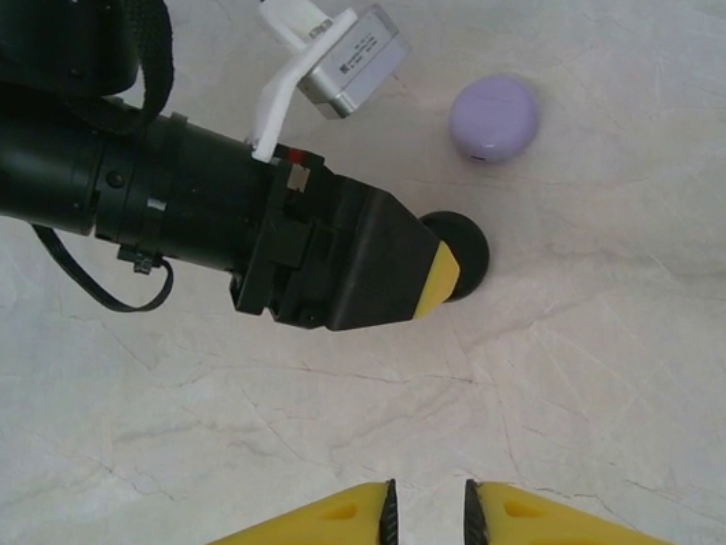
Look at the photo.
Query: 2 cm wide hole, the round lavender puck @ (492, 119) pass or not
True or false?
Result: false
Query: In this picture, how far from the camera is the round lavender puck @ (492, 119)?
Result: 30.1 cm
